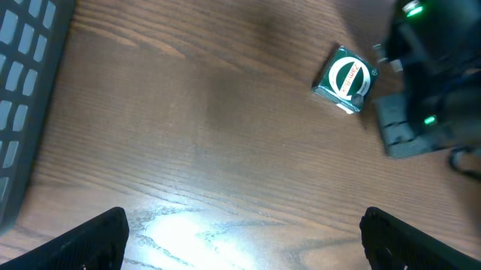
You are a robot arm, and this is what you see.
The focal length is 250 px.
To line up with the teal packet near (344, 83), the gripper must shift right.
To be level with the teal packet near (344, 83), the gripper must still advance 23.6 cm.
